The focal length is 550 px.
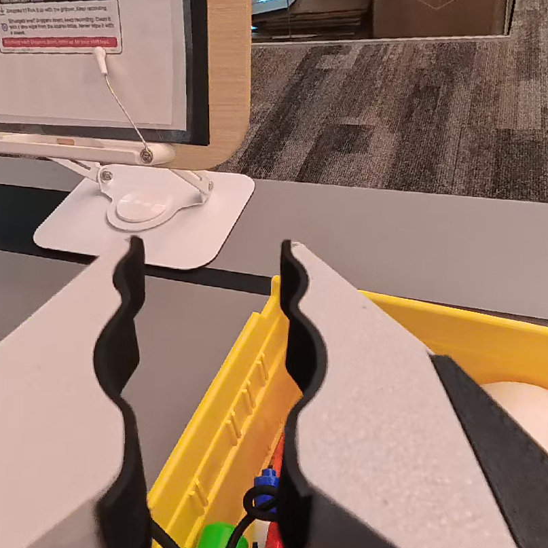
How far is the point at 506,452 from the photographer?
7.9 centimetres

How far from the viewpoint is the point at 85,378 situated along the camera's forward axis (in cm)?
8.5

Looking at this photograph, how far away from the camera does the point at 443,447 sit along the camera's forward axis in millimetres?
78

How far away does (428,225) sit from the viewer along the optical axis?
1.810 ft

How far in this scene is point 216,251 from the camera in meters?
0.548

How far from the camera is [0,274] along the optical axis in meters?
0.561

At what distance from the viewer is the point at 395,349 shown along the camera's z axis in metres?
0.097
